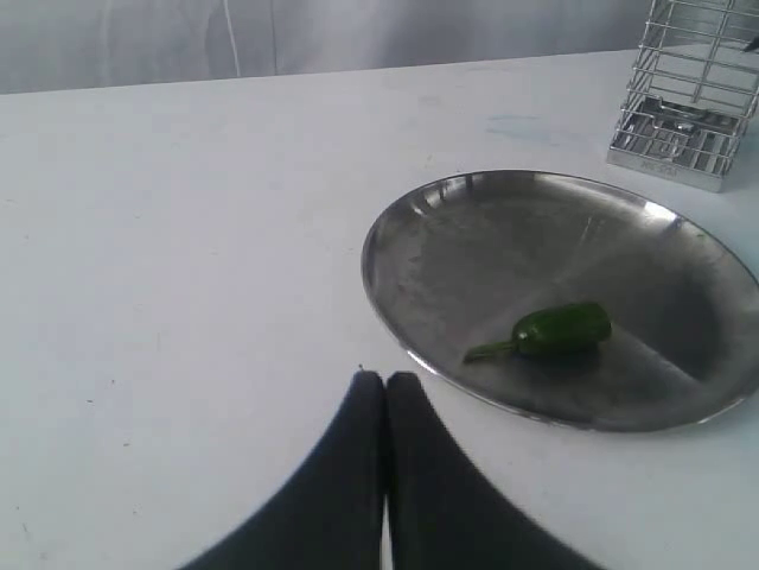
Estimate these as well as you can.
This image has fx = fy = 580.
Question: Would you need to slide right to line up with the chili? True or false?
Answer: True

